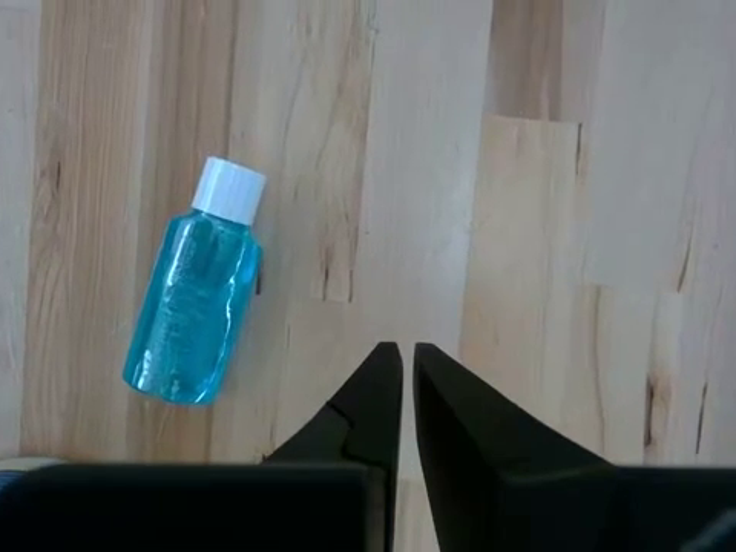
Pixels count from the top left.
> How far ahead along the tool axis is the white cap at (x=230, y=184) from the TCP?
3.2 inches
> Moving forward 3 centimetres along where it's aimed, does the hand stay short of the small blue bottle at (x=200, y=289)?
yep
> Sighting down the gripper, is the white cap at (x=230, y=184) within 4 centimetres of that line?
nope
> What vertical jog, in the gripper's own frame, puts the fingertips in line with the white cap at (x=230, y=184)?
up 1.0 inches
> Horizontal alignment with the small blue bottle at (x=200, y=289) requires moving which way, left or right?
left
